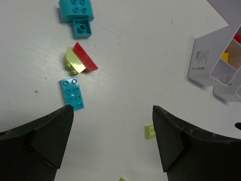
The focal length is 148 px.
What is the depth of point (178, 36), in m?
0.45
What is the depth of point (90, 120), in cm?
32.0
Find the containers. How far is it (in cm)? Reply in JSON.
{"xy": [201, 62], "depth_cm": 43.2}
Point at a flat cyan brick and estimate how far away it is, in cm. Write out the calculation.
Position in the image: (72, 93)
Edge pixels: (68, 78), (76, 110)
Size in pixels = sqrt((76 - 68)^2 + (110 - 78)^2) = 33 px
Real size ≈ 6.3 cm
Depth = focal length * real size / size in pixels = 148 * 6.3 / 33 = 28.3 cm
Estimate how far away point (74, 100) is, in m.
0.29
